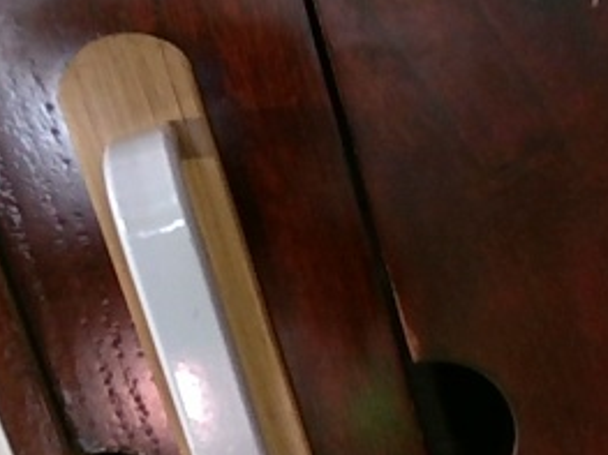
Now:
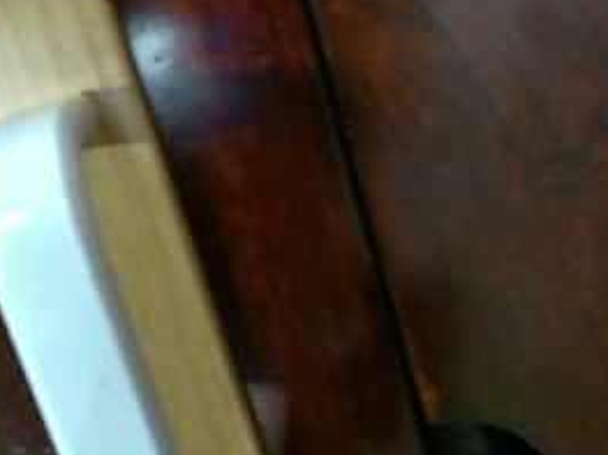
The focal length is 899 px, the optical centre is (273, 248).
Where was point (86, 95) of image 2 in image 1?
[171, 124]
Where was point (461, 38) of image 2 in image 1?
[432, 84]
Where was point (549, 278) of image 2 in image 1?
[497, 255]
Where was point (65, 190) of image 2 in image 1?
[173, 184]
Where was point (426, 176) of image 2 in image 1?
[409, 181]
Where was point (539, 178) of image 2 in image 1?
[488, 183]
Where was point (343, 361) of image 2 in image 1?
[350, 317]
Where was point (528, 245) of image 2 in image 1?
[481, 231]
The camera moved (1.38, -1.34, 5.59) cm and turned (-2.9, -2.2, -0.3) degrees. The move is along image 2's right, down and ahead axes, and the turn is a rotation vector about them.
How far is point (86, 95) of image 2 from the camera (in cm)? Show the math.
Match in image 1: (171, 124)
Lens distortion: small
Corrected for the turn = (171, 124) rotated by (2.9, 2.2, 0.3) degrees = (206, 77)
Parallax in x = 206 − 86 = 120 px
Pixels from centre = 206 − 273 = -67 px
Depth = (focal length × move right − pixels from centre × move ahead) / parallax = (899 × 1.38 − (-67) × 5.59) / 120 = (1240.62 − (-374.53)) / 120 = 1615.15 / 120 = 13.5 cm
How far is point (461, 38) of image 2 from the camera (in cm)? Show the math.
Match in image 1: (432, 84)
Lens distortion: small
Corrected for the turn = (432, 84) rotated by (2.9, 2.2, 0.3) degrees = (471, 36)
Parallax in x = 471 − 461 = 10 px
Pixels from centre = 471 − 273 = 198 px
Depth = (focal length × move right − pixels from centre × move ahead) / parallax = (899 × 1.38 − 198 × 5.59) / 10 = (1240.62 − 1106.82) / 10 = 133.8 / 10 = 13.4 cm
